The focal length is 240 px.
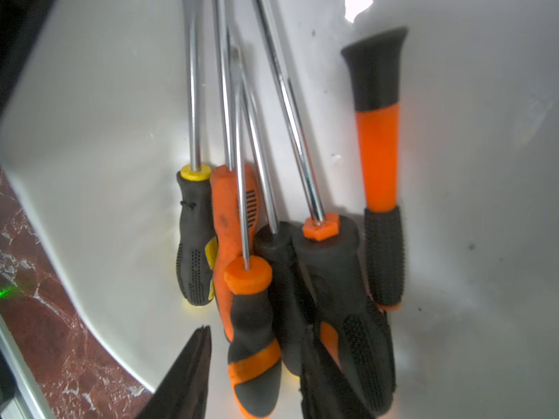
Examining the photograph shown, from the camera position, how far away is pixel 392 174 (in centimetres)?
7.8

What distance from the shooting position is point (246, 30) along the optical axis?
84mm

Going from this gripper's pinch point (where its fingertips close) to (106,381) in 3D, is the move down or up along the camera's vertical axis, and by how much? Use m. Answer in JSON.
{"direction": "down", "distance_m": 0.077}

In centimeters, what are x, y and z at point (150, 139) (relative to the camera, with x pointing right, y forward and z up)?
(-5.5, 9.3, 2.8)

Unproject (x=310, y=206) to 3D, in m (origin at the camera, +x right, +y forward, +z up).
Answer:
(0.011, 0.097, 0.001)

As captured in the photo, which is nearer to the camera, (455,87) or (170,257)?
(455,87)

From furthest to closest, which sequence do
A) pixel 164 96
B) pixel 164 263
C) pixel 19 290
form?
pixel 19 290
pixel 164 263
pixel 164 96

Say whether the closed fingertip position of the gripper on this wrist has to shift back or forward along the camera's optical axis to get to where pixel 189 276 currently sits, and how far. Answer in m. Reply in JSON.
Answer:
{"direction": "forward", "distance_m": 0.021}

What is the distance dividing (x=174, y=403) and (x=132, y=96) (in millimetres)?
92

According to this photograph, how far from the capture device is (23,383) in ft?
0.595

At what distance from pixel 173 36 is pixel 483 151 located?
11.0cm

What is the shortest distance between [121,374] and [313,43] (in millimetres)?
235

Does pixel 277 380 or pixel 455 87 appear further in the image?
pixel 277 380

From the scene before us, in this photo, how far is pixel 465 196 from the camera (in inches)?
3.40

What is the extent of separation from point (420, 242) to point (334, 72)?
2.68 inches

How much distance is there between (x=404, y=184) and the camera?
9.1 centimetres

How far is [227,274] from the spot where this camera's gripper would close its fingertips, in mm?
27

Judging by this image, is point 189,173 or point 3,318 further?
point 3,318

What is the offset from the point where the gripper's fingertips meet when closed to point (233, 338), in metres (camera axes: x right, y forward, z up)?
(-0.011, 0.009, -0.004)

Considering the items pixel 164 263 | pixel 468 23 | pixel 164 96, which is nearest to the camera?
pixel 468 23

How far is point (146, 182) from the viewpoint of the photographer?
0.326ft

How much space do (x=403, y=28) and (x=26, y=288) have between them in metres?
0.311

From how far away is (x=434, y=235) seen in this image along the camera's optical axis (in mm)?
96

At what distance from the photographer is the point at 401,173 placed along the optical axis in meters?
0.090

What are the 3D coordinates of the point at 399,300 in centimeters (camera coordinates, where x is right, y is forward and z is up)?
(4.5, 9.6, -3.2)

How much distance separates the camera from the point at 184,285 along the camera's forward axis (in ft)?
0.389
